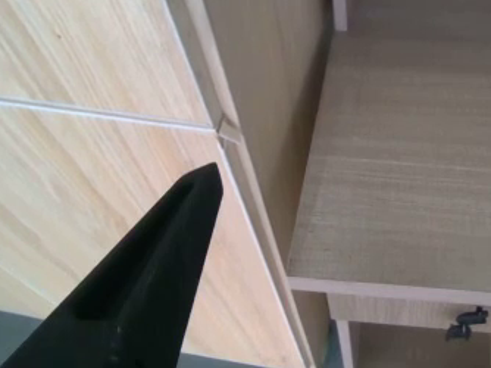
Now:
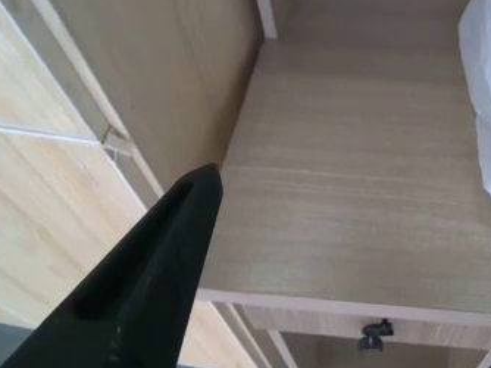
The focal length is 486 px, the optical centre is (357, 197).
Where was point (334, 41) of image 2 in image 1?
[403, 34]
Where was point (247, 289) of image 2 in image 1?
[341, 277]
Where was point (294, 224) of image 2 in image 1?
[387, 214]
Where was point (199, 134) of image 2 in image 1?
[282, 125]
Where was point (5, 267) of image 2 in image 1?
[66, 259]
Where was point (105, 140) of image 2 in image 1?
[219, 128]
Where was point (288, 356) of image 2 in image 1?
[347, 348]
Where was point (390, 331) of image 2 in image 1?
[483, 320]
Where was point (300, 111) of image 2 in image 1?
[379, 102]
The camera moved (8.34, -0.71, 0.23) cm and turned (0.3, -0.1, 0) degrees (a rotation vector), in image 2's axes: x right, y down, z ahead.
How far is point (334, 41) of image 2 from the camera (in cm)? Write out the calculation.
Same point in image 1: (403, 34)
Lens distortion: small
Corrected for the turn = (403, 34) rotated by (-0.3, 0.1, 0) degrees = (404, 37)
Parallax in x = 404 - 334 = 70 px
Pixels from centre = 404 - 357 = 47 px
Depth = (focal length × move right - pixels from centre × move ahead) / parallax = (486 × 8.34 - 47 × 0.23) / 70 = (4053.24 - 10.81) / 70 = 4042.43 / 70 = 57.7 cm
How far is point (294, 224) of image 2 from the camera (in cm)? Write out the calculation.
Same point in image 1: (387, 214)
Lens distortion: small
Corrected for the turn = (387, 214) rotated by (-0.3, 0.1, 0) degrees = (388, 217)
Parallax in x = 388 - 294 = 94 px
Pixels from centre = 388 - 357 = 31 px
Depth = (focal length × move right - pixels from centre × move ahead) / parallax = (486 × 8.34 - 31 × 0.23) / 94 = (4053.24 - 7.13) / 94 = 4046.11 / 94 = 43.0 cm
